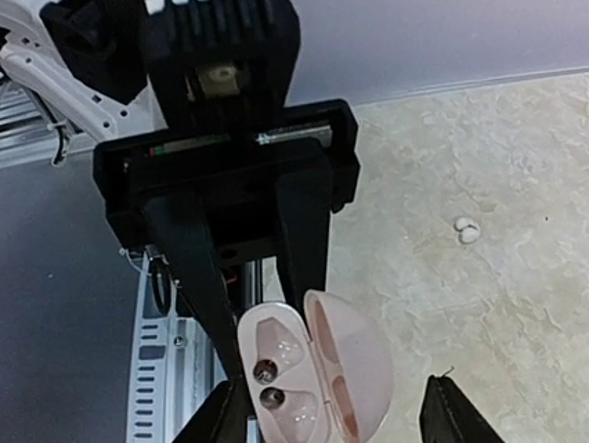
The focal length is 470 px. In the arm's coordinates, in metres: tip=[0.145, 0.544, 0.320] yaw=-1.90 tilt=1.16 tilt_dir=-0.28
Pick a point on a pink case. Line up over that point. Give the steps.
Pink case: at (333, 375)
Spot straight below the gripper: (346, 419)
Gap right in the picture: about -0.004 m
Gap up in the picture: about 0.014 m
Picture right, in the arm's axes = (cos(yaw), sin(yaw)) = (cos(-1.90), sin(-1.90)) = (-0.323, -0.946)
Picture up, in the arm's axes = (-sin(yaw), cos(yaw)) = (0.946, -0.323)
Move = gap right * picture right + gap up * picture up = -0.004 * (-0.323, -0.946) + 0.014 * (0.946, -0.323) = (0.015, -0.001) m
New position = tip + move = (0.145, 0.544) + (0.015, -0.001) = (0.160, 0.543) m
Distance to move = sqrt(0.015^2 + (-0.001)^2) = 0.015 m
Lined up to begin with (within 0.02 m)? 0.015 < 0.02, so yes
